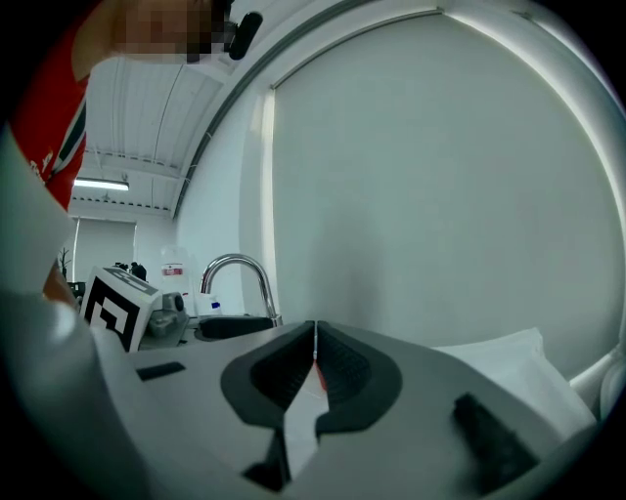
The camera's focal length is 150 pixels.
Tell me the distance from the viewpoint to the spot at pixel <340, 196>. 48.9 centimetres.
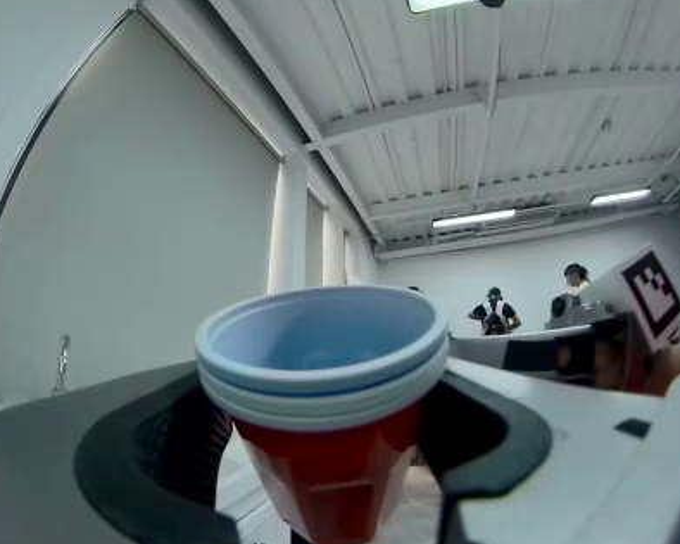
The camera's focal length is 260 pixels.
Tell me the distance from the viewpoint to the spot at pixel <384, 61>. 152.3 centimetres.
